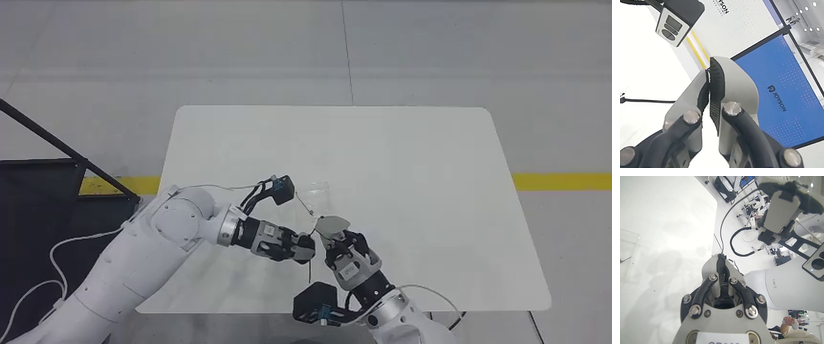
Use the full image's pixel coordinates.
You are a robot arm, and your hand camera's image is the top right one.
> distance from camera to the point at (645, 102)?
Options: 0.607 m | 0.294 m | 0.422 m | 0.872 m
0.422 m
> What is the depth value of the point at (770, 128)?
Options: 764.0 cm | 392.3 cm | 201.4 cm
201.4 cm
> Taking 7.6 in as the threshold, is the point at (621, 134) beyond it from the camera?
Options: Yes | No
Yes
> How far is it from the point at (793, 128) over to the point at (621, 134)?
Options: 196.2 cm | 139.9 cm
196.2 cm
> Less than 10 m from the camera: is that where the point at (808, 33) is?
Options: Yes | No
Yes
